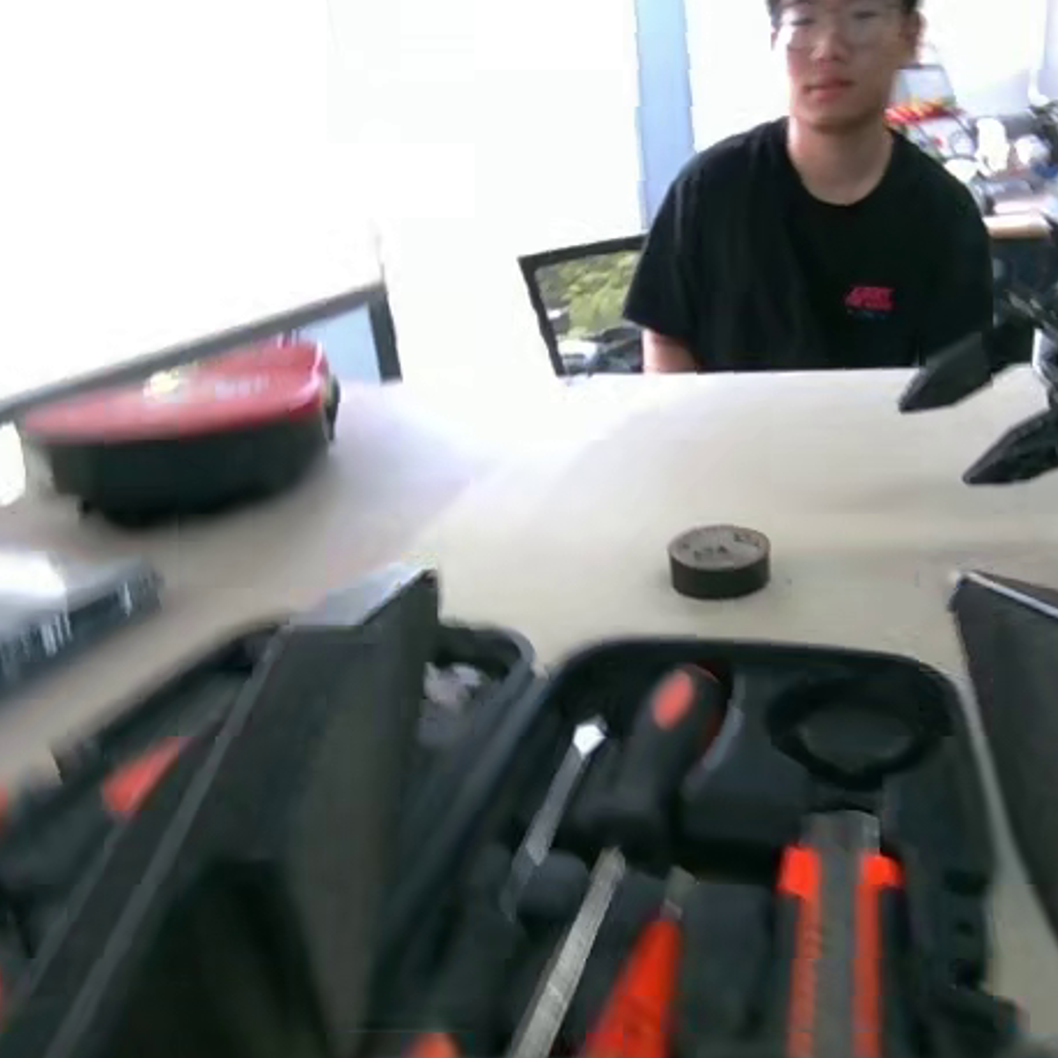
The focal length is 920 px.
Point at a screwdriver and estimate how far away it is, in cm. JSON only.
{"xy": [836, 885], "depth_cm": 23.1}
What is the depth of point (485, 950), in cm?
21.8
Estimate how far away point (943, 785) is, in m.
0.259
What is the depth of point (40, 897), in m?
0.246
